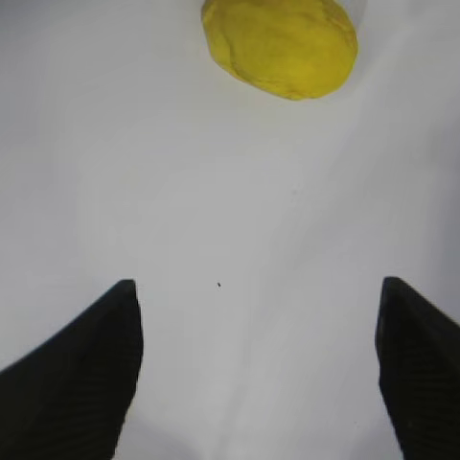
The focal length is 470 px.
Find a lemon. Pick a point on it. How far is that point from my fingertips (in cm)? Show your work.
Where the fingertips would meet: pixel (258, 311), depth: about 12.1 cm
Lemon: pixel (279, 47), depth: about 18.7 cm
Forward = object depth - fingertip depth = 18.7 - 12.1 = 6.6 cm
Right of the fingertips: about 0.8 cm
Down from the fingertips: about -9.1 cm
Distance = sqrt(forward^2 + right^2 + down^2) = sqrt(6.6^2 + 0.8^2 + (-9.1)^2) = 11.3 cm
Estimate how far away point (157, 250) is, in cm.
25.1
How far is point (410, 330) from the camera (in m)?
0.097
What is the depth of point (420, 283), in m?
0.292
